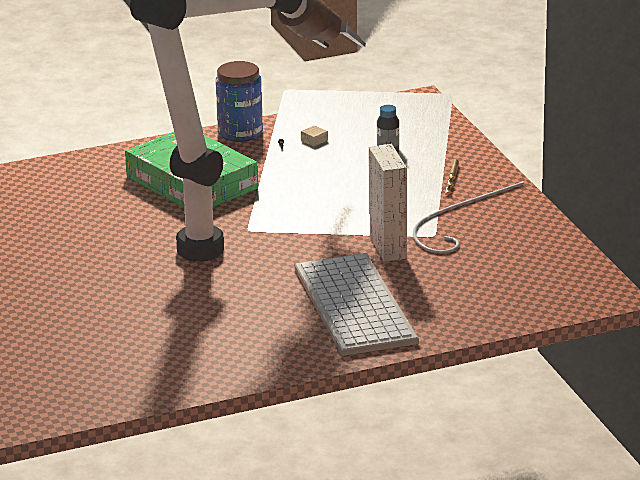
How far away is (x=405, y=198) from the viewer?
4.272 m

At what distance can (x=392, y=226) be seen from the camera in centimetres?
429.2

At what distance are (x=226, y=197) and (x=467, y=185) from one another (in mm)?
441

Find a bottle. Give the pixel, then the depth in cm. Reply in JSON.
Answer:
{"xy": [388, 127], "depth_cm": 465.4}

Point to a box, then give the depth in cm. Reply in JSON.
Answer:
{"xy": [388, 202], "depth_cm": 426.7}

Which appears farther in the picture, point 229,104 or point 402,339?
point 229,104

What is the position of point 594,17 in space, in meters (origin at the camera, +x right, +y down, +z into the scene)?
(0.524, -0.424, 4.777)

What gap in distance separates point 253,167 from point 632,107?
0.732 m

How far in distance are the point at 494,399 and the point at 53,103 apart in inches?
71.07

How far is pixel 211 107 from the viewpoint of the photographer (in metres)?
6.450

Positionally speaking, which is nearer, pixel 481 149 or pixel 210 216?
pixel 210 216

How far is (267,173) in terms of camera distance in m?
4.624

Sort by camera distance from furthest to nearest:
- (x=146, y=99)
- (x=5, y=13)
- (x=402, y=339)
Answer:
1. (x=5, y=13)
2. (x=146, y=99)
3. (x=402, y=339)

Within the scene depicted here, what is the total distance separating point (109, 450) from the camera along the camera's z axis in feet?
16.567

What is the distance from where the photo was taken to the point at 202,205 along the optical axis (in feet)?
14.106

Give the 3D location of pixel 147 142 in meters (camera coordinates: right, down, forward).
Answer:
(-0.318, -0.180, 4.623)

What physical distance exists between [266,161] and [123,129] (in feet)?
5.677

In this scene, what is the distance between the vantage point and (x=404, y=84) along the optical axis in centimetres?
655.1

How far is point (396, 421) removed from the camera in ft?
16.813
